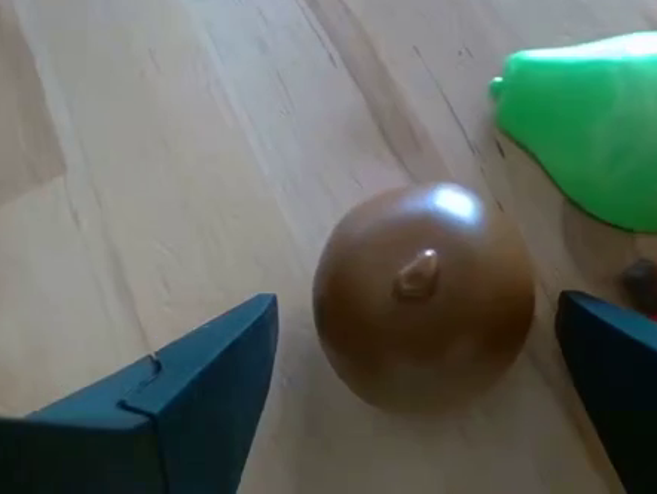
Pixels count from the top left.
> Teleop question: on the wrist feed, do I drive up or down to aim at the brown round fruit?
The answer is up.
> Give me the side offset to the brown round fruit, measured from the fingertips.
Close to 3 mm to the left.
